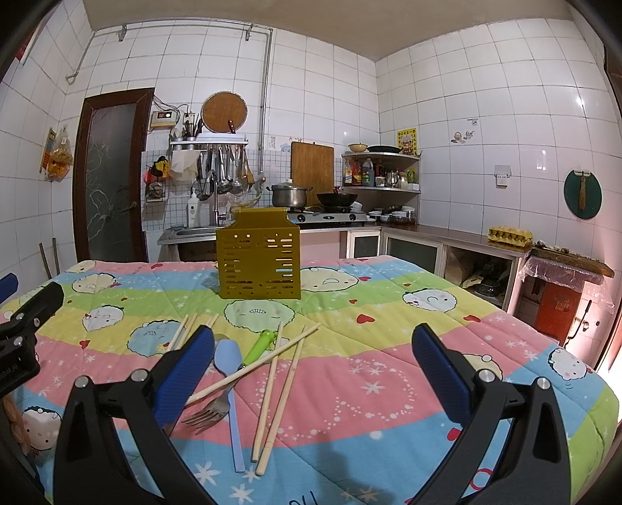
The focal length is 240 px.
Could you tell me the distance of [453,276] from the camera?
1340mm

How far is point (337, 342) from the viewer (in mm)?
288

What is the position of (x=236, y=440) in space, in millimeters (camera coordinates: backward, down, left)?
(-141, 148, 59)

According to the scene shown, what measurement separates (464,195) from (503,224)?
414mm

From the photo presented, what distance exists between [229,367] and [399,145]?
2.480 meters

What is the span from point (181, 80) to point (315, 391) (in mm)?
2107

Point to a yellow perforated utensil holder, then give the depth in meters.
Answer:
(259, 256), 0.416 meters

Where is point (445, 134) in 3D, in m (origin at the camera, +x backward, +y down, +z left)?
(-1.671, -1.054, -1.175)

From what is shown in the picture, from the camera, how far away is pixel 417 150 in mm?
1976

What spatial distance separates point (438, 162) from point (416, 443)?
219.7cm

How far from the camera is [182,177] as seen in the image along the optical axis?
4.593ft

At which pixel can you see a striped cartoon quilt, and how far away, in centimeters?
(389, 350), 26.3 centimeters

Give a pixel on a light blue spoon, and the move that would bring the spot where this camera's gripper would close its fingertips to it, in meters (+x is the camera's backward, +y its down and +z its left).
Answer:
[231, 392], offset (-0.065, 0.097, 0.078)

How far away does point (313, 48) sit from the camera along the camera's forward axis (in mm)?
1743

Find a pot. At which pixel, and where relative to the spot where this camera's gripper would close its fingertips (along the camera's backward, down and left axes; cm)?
(290, 196), offset (-143.1, -42.4, 14.4)

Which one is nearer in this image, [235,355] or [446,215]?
[235,355]

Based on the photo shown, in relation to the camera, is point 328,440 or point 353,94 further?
point 353,94

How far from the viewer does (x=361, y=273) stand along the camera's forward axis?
55.1cm

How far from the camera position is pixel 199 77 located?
1.354 meters

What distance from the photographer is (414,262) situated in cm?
154.6

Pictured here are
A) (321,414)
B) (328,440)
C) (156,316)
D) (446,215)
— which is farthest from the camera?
(446,215)
